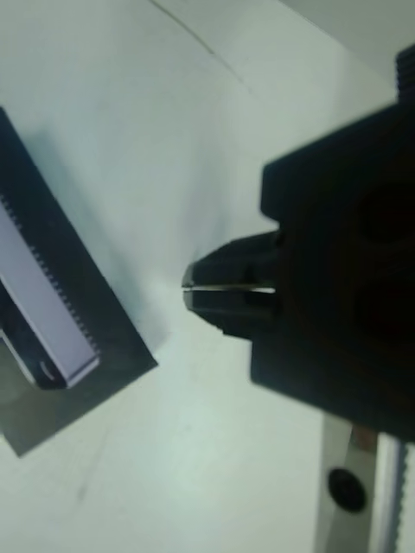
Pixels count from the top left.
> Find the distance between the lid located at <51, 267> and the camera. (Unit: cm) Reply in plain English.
Maybe 9.3 centimetres.
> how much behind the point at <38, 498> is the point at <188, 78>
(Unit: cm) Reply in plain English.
That's about 3.9 centimetres.
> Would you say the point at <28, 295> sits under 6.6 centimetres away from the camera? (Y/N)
N
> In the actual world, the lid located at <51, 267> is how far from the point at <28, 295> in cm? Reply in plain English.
About 1.2 centimetres, straight-line.
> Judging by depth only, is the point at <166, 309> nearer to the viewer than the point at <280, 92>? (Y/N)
Y
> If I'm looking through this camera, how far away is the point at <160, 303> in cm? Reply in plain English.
The depth is 12.6 centimetres.
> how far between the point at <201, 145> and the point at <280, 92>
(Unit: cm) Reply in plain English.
Roughly 7.3 centimetres.
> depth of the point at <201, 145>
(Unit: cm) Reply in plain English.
Depth: 14.1 centimetres.
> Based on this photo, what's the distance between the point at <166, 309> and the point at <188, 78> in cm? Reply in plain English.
Around 13.0 centimetres, point to point.
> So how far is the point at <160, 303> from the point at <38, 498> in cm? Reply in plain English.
Looks like 9.5 centimetres.
